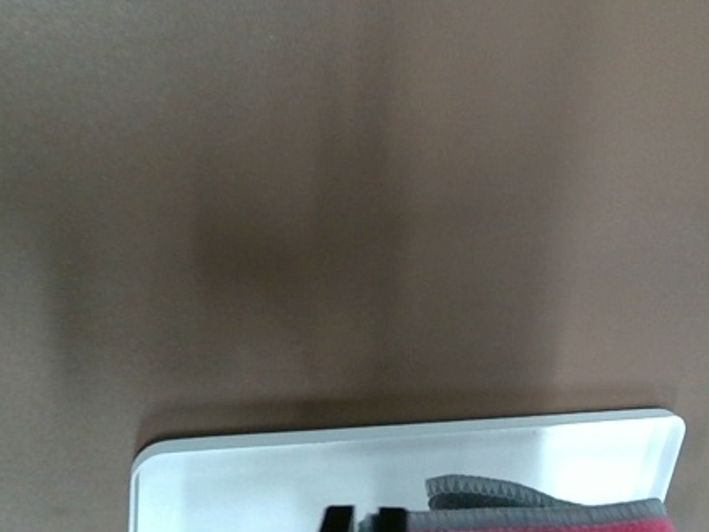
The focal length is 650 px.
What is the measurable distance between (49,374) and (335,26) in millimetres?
137

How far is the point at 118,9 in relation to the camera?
18.5 centimetres

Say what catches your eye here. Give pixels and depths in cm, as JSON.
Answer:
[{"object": "flat white tray", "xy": [268, 487], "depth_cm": 23.6}]

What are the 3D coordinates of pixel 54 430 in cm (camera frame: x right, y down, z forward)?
(-9.3, 5.2, 20.9)

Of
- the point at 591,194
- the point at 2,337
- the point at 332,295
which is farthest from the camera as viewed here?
the point at 591,194

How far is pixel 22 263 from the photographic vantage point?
0.635 feet

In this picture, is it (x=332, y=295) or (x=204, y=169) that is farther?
(x=332, y=295)

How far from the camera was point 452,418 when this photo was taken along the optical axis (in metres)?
0.258

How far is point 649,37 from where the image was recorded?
0.790 feet

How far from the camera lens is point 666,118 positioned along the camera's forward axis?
253mm

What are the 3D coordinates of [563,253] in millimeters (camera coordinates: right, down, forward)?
(83, -5, 254)

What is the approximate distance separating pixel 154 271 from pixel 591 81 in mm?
168

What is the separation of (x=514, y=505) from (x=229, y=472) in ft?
0.335

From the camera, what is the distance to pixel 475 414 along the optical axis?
0.261 m

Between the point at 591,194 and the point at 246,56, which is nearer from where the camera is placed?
the point at 246,56

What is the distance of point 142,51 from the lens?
0.189 m

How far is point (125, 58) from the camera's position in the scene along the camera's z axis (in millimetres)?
188

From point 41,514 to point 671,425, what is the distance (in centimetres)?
26.2
